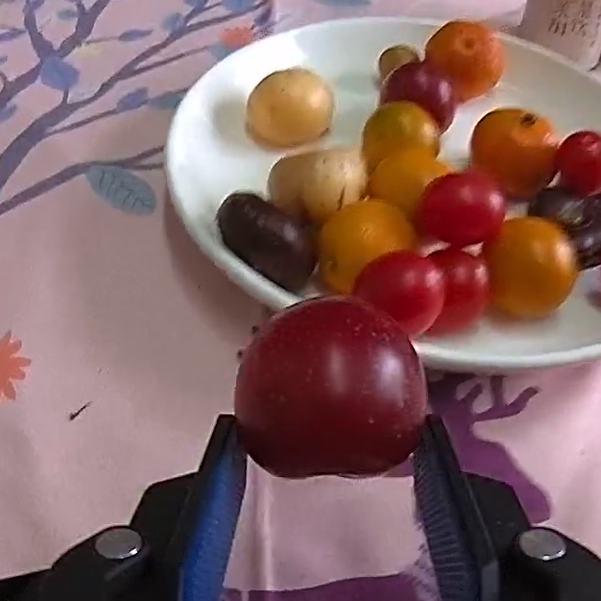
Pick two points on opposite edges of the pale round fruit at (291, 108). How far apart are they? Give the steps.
Actual size ≈ 4.2 cm
Endpoints: (247, 108), (333, 108)
Size in the image = 333 − 247 = 86 px
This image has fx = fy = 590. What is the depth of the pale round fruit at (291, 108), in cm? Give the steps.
Distance = focal length × actual size / size in the image = 590 × 4.2 / 86 = 28.8 cm
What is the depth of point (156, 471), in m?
0.18
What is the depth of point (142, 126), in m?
0.31
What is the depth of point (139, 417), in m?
0.20
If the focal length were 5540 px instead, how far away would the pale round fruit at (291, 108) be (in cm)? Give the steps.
Distance = focal length × actual size / size in the image = 5540 × 4.2 / 86 = 270.6 cm
